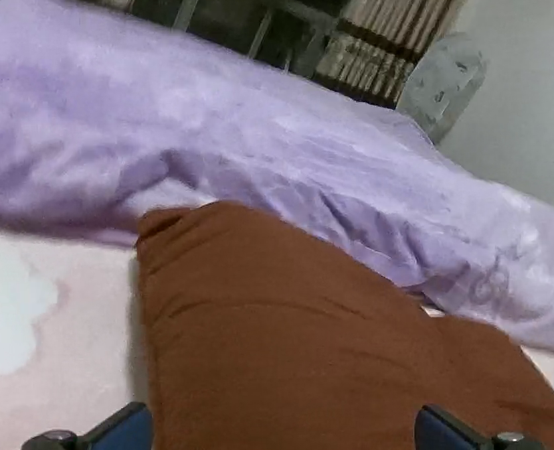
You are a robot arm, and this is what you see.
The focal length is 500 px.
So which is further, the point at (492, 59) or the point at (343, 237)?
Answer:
the point at (492, 59)
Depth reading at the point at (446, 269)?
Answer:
approximately 0.583 m
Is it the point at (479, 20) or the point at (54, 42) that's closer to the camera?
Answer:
the point at (54, 42)
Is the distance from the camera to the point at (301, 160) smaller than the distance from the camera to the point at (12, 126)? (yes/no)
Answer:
no
